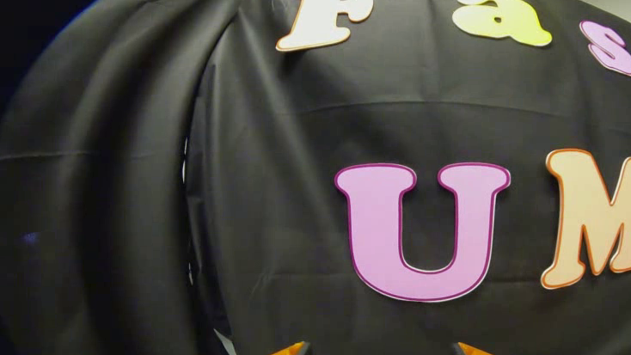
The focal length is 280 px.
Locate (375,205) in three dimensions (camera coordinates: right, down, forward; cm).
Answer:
(10.0, 5.2, 45.2)

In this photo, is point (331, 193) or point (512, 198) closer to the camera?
point (512, 198)

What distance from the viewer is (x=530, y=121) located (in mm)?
359

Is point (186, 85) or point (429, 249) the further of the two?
point (186, 85)

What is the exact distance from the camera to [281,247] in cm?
46.0

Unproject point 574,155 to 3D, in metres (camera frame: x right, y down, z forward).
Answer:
(0.428, -0.075, 0.315)

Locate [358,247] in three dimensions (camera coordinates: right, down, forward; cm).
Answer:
(7.3, 13.7, 45.2)

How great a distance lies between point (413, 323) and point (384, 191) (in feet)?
0.90

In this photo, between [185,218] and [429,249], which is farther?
[185,218]

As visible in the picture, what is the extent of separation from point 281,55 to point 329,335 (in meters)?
0.65

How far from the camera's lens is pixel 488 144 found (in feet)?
1.26

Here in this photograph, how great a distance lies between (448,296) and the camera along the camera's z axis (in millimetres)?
381

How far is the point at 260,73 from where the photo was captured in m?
0.55

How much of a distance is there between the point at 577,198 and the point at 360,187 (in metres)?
0.39

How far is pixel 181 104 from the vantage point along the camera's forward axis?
46.6 cm

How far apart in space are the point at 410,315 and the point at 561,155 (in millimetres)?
427

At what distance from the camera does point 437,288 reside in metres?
0.39

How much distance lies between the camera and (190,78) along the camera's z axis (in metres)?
0.47

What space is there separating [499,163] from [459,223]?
0.13 meters

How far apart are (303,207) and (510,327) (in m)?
0.47

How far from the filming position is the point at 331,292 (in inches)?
17.34
